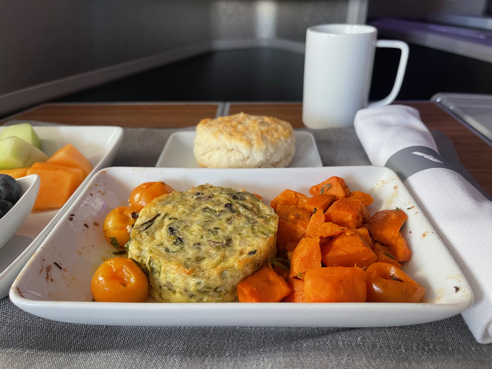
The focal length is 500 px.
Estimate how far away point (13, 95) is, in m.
0.599
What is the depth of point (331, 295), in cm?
22.4
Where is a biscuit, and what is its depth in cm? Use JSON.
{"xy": [243, 142], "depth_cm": 35.7}
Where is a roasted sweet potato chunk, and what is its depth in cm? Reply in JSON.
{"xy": [335, 285], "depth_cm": 22.7}
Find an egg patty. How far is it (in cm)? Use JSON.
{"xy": [202, 242], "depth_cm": 24.8}
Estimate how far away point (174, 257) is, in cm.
24.3
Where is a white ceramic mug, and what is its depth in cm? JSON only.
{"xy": [343, 73], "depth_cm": 43.5}
